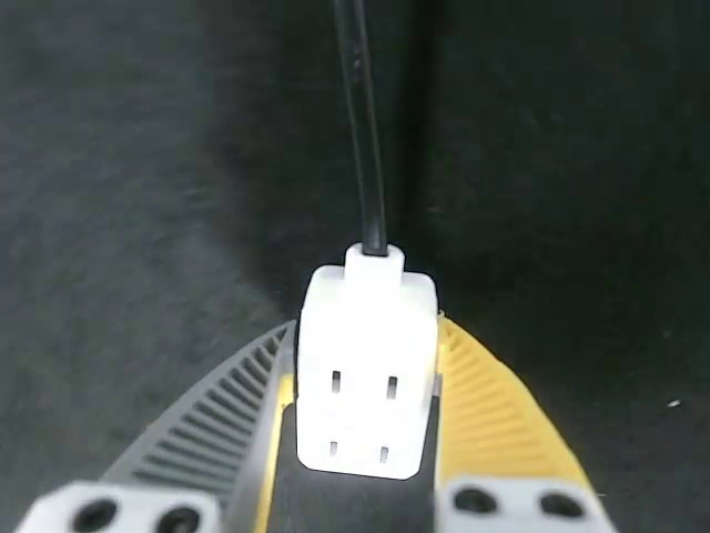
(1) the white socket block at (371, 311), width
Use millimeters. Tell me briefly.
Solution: The white socket block at (371, 311) has a width of 29 mm.
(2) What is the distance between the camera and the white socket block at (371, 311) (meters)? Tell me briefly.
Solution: The camera sees the white socket block at (371, 311) at a depth of 0.105 m.
